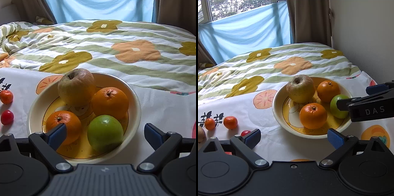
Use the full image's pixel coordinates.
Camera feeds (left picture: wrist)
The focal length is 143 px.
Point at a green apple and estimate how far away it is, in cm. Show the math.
Pixel: (105, 132)
Endpoints: (88, 141), (121, 125)
Apparent size = sqrt((121 - 88)**2 + (141 - 125)**2) = 37 px
True size ~ 4.4 cm
Distance = focal length * true size / apparent size = 143 * 4.4 / 37 = 17.0 cm
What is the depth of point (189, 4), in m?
0.926
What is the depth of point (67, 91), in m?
0.239
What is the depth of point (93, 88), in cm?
25.2
